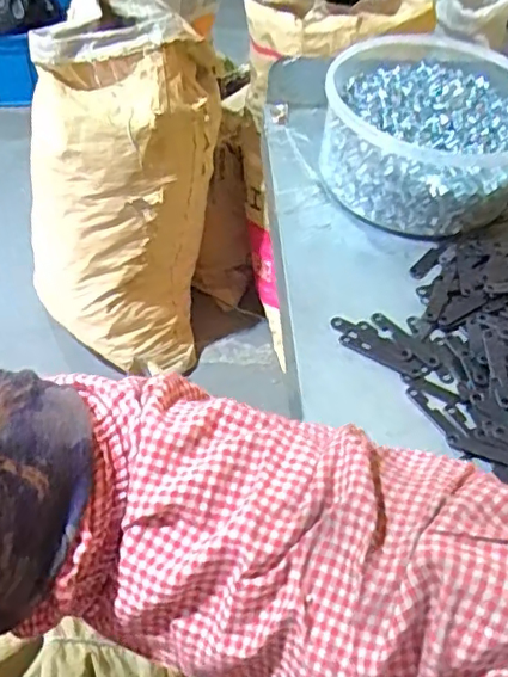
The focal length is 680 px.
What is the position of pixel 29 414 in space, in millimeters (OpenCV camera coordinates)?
(-83, 28, 247)

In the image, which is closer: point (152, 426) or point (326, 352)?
point (152, 426)

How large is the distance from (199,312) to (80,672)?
114.2 centimetres

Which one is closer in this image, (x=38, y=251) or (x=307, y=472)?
(x=307, y=472)

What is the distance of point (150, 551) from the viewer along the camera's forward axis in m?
0.259

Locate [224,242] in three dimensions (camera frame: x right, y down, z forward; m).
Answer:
(-0.070, -0.217, 1.584)

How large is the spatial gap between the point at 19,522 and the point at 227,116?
55.44 inches

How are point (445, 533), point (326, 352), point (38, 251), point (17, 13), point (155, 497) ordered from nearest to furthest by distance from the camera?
point (445, 533), point (155, 497), point (326, 352), point (38, 251), point (17, 13)

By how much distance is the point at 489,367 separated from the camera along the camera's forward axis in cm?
39.2

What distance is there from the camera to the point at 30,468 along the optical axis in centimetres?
23.7

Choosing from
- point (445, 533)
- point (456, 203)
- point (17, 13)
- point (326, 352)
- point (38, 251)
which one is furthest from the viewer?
point (17, 13)

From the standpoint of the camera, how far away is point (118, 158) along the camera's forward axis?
44.83 inches

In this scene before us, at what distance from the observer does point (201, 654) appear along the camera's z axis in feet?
0.860

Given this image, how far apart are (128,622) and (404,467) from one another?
0.427 feet

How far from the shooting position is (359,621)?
0.228m

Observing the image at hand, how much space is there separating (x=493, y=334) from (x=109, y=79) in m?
0.926

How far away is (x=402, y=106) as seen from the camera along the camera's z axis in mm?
494

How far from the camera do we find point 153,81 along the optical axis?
1.132 meters

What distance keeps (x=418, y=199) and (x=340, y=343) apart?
12.1 cm

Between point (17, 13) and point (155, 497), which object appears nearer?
point (155, 497)

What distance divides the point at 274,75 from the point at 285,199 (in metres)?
0.132

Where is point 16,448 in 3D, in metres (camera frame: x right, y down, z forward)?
(-0.084, 0.039, 0.235)

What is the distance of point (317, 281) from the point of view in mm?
441
